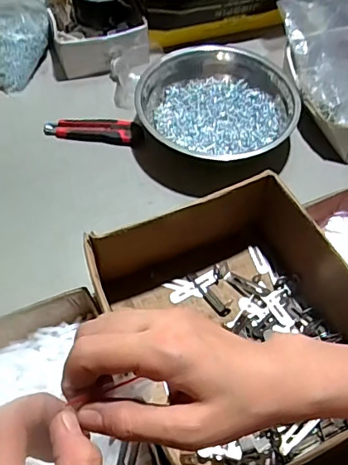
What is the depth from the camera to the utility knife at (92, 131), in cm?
76.4
